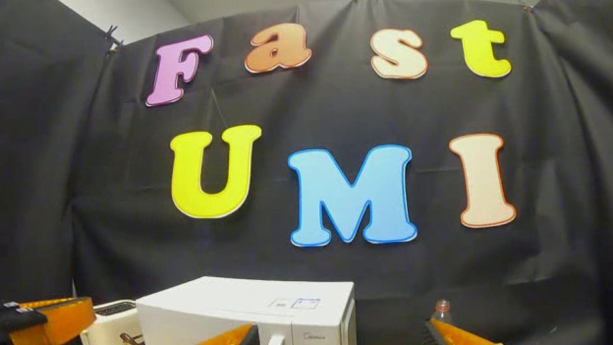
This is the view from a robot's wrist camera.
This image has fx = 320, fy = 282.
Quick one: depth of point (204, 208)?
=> 0.914 metres.
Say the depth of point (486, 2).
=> 0.960 metres.
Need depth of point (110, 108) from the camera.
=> 1.116 metres.
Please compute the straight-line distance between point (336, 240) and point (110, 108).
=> 1.086 metres.
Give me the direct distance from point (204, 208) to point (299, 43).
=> 0.709 metres.
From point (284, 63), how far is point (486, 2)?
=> 0.881 metres.
